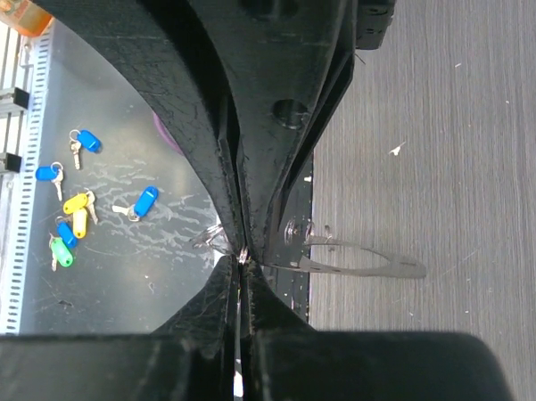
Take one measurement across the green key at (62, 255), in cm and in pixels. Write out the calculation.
Physical size ~ 5.2 cm
Edges: (52, 238), (69, 265)
Apparent size = sqrt((69 - 52)**2 + (265 - 238)**2) = 32 px
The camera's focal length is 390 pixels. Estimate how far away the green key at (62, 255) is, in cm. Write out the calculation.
Distance = focal length * physical size / apparent size = 390 * 5.2 / 32 = 63.4 cm
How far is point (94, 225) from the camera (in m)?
0.589
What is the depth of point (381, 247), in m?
0.452
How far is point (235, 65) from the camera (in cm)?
7.2
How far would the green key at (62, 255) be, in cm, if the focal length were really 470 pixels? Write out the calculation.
Distance = focal length * physical size / apparent size = 470 * 5.2 / 32 = 76.4 cm
